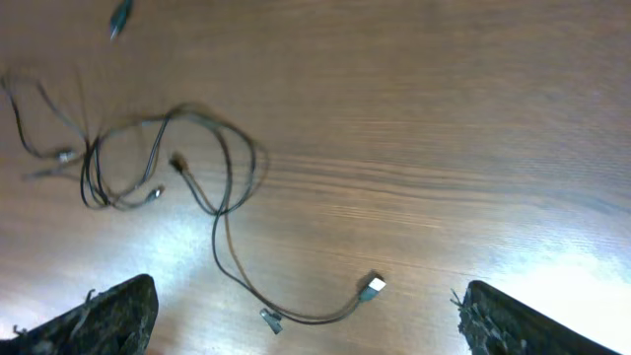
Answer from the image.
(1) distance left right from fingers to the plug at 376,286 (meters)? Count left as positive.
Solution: -0.065
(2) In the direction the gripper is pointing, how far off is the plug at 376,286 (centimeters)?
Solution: 18.5
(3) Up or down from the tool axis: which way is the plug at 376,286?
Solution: down
